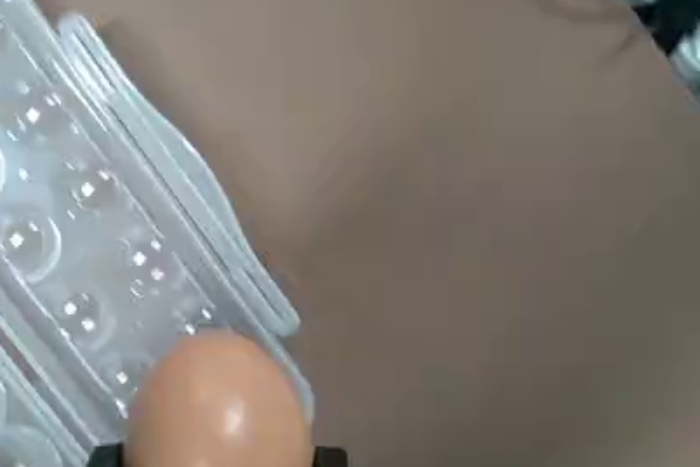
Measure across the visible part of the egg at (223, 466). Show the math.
Physical size: about 3.9 cm
Opposite edges: (125, 466), (310, 466)
Apparent size = 310 - 125 = 185 px
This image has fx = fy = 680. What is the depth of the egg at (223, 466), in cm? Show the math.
Depth = focal length * physical size / apparent size = 680 * 3.9 / 185 = 14.3 cm
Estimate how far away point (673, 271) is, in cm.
39.9
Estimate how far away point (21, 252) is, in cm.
35.4
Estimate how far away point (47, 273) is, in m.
0.36
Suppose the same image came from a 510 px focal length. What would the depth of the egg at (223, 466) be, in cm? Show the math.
Depth = focal length * physical size / apparent size = 510 * 3.9 / 185 = 10.8 cm
